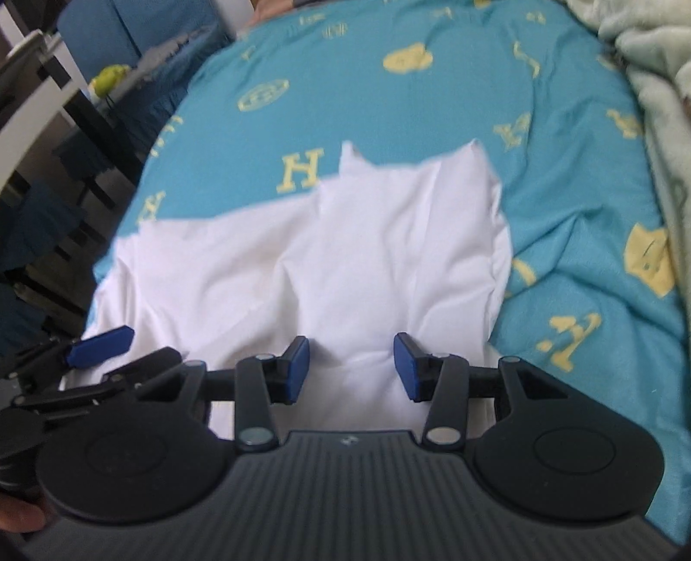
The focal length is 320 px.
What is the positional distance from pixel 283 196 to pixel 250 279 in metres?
0.105

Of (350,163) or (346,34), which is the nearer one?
(350,163)

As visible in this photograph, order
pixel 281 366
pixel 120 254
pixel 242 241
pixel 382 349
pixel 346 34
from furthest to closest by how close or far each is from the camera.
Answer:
pixel 346 34, pixel 120 254, pixel 242 241, pixel 382 349, pixel 281 366

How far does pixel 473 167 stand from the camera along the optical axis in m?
0.168

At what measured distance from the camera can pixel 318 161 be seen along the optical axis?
29.0 centimetres

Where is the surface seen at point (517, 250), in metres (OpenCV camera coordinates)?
(0.103, -0.010, 0.180)

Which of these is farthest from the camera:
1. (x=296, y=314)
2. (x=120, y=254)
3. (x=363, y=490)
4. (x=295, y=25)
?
(x=295, y=25)

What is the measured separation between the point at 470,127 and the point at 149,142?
1073 millimetres

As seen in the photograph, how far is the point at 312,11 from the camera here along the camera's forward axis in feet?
1.904

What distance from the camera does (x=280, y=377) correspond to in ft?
0.316

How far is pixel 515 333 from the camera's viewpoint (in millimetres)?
166

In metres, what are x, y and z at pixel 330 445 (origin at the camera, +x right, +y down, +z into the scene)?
(-0.004, 0.034, 0.054)

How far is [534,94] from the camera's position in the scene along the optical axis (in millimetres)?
285

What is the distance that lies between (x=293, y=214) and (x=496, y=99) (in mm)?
254

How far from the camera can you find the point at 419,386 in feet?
0.321

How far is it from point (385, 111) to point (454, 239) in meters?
0.208

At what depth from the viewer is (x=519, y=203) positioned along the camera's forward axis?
191 mm

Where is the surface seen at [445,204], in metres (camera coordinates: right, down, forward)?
(0.053, -0.034, 0.171)

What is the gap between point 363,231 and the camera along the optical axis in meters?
0.188

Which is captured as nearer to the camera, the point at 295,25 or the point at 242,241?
the point at 242,241

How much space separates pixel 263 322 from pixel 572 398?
0.140 m

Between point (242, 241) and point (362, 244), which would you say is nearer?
point (362, 244)

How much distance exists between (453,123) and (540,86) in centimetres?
16.0
